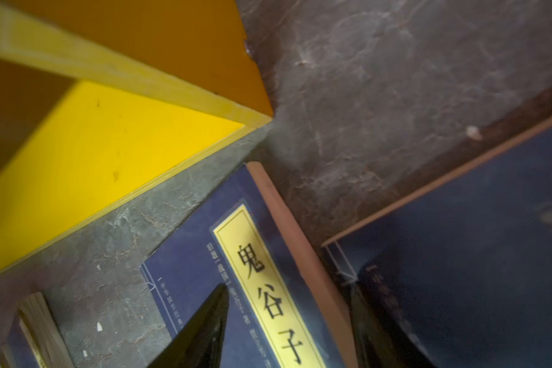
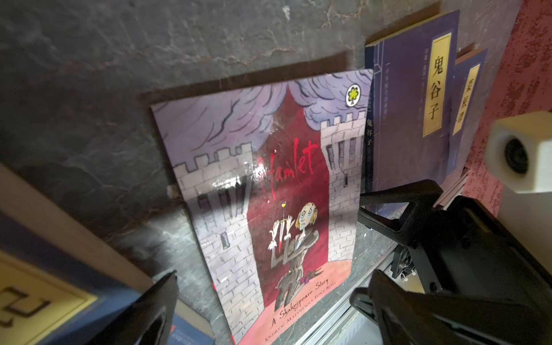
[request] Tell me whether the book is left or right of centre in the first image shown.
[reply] right
